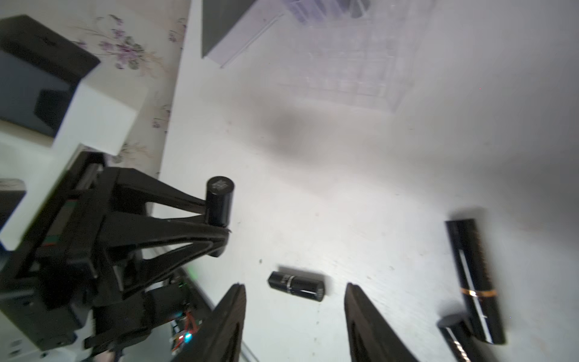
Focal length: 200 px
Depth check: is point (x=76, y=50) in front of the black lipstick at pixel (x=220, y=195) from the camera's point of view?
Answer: yes
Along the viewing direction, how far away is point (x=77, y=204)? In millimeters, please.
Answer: It's 118 millimeters away.
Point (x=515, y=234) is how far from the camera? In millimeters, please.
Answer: Point (x=515, y=234) sits about 147 millimeters away.
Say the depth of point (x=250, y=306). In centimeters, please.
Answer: Looks like 31.1 centimeters.
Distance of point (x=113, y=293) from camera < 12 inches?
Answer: yes
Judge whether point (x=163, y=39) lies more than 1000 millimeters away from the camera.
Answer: no
